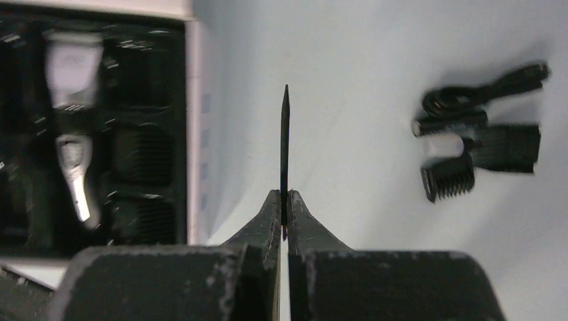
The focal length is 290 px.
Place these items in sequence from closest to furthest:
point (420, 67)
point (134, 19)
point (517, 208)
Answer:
point (134, 19)
point (420, 67)
point (517, 208)

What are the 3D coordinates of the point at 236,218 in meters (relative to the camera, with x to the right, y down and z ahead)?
(-0.052, 0.059, 0.302)

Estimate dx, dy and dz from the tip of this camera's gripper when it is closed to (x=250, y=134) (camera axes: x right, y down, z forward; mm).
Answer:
(-34, -44, 132)

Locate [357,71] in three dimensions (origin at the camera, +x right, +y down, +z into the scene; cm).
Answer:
(6.7, -8.5, 27.1)

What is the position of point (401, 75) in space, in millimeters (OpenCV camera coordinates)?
(110, -82, 273)

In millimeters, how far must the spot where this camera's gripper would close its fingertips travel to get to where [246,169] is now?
146

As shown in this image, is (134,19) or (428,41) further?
(428,41)

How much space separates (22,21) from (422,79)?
330mm

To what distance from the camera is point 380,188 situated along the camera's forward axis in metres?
0.300

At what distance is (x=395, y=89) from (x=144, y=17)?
0.222 m

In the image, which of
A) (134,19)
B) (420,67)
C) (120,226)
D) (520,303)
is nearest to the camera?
(134,19)

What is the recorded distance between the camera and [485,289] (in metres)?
0.032

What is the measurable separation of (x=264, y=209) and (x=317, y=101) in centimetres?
18.6

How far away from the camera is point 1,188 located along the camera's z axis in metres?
0.238

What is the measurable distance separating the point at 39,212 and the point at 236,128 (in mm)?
179

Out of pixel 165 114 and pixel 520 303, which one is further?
pixel 520 303

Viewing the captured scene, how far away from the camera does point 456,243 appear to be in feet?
1.045

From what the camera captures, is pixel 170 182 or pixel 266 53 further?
pixel 266 53

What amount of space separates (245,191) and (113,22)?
18.0 centimetres

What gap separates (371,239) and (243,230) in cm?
25.6

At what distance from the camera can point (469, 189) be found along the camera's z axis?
0.298 meters

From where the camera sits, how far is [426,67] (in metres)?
0.272

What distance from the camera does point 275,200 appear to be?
122 millimetres

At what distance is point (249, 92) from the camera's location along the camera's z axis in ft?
0.890

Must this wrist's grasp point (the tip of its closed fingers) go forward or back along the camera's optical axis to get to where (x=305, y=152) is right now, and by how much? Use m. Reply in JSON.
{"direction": "forward", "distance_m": 0.138}

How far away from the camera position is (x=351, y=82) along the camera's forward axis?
0.895 ft

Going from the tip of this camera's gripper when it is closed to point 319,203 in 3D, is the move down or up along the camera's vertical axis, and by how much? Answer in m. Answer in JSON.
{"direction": "down", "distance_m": 0.026}
